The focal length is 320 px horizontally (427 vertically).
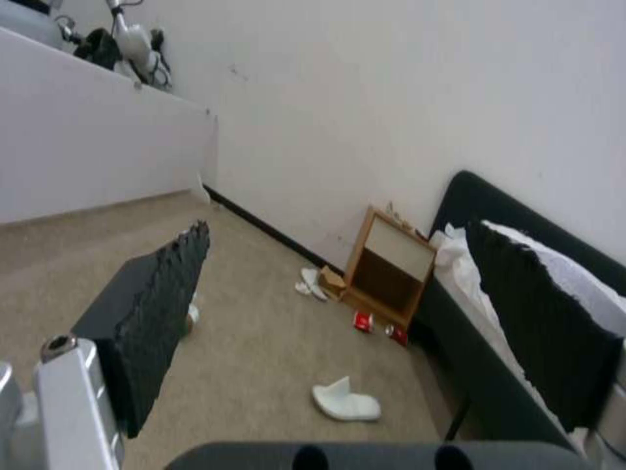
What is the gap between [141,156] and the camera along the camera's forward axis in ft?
4.664

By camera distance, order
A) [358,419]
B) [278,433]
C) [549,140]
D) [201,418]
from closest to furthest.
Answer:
[201,418], [278,433], [358,419], [549,140]

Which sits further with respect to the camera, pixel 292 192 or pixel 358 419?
pixel 292 192

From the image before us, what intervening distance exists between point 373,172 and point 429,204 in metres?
0.389

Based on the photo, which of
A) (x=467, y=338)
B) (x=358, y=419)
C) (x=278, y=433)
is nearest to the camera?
(x=278, y=433)

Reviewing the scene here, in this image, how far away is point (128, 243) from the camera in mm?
1195

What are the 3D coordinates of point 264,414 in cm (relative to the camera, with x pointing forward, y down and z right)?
(86.0, 36.7, -13.7)

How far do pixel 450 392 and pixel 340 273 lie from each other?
0.859 meters

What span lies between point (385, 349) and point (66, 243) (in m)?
1.373

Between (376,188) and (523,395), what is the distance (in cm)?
129.0

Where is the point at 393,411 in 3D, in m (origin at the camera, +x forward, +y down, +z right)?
(1.187, 0.498, 0.297)

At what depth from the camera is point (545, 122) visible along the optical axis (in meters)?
1.892

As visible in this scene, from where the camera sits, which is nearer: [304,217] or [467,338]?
[467,338]

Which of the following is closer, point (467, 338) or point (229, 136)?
point (467, 338)

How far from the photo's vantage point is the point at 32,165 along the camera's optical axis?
0.922m

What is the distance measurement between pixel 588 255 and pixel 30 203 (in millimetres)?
2755

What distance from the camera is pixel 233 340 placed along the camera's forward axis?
3.452 ft

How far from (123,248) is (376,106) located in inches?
59.77

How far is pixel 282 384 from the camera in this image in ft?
3.271

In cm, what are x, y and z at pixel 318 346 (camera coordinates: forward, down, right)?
(129.9, 34.2, 1.6)

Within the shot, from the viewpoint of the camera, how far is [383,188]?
2.050m

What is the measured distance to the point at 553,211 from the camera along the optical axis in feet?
6.464

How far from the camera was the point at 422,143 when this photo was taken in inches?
78.31
